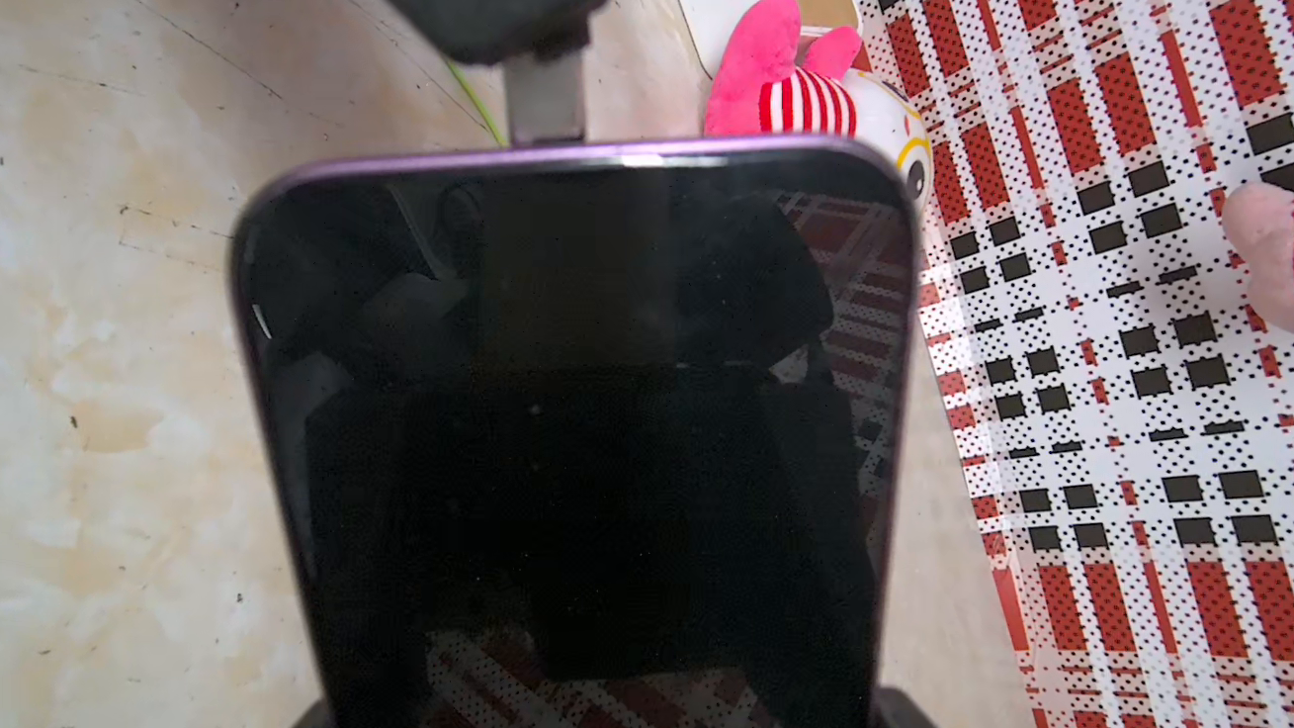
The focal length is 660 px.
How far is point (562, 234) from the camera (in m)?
0.07
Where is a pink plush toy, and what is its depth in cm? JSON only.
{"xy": [769, 99], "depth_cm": 37.6}
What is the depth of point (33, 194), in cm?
19.8
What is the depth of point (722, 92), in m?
0.39
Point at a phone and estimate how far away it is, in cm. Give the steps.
Pixel: (578, 350)
Edge pixels: (294, 562), (884, 555)
Size in the image = √((884 − 294)² + (562 − 555)²) = 590 px
Physical size ≈ 7.2 cm
Distance from the camera = focal length × physical size ÷ size in the image = 660 × 7.2 ÷ 590 = 8.1 cm
